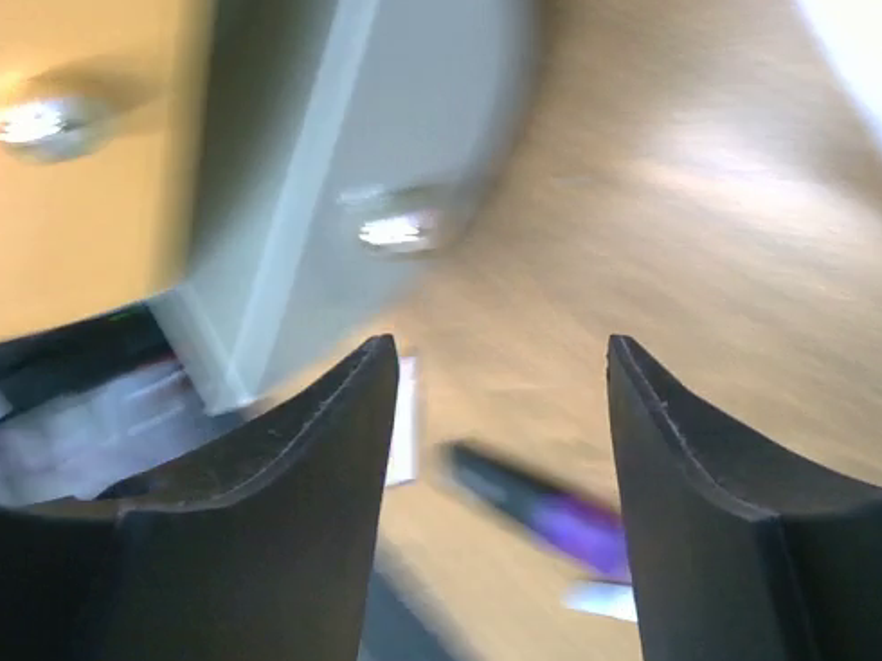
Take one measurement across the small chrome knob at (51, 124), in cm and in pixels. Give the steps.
Physical span ≈ 1.8 cm
Endpoints: (47, 94), (57, 162)
Span in pixels = sqrt((57 - 47)^2 + (162 - 94)^2) = 69 px
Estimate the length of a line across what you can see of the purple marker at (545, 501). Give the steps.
Physical span ≈ 2.0 cm
Endpoints: (529, 528), (555, 485)
Span in pixels = sqrt((555 - 529)^2 + (528 - 485)^2) = 50 px
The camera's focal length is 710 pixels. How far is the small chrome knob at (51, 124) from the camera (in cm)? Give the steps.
Depth = focal length * physical span / span in pixels = 710 * 1.8 / 69 = 18.5 cm
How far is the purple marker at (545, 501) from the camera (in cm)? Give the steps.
Depth = focal length * physical span / span in pixels = 710 * 2.0 / 50 = 28.4 cm
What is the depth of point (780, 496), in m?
0.067
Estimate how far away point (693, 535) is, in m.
0.069
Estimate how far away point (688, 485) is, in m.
0.074
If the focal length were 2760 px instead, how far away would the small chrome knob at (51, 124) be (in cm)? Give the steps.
Depth = focal length * physical span / span in pixels = 2760 * 1.8 / 69 = 72.0 cm
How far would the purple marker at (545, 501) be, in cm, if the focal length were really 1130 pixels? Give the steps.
Depth = focal length * physical span / span in pixels = 1130 * 2.0 / 50 = 45.2 cm
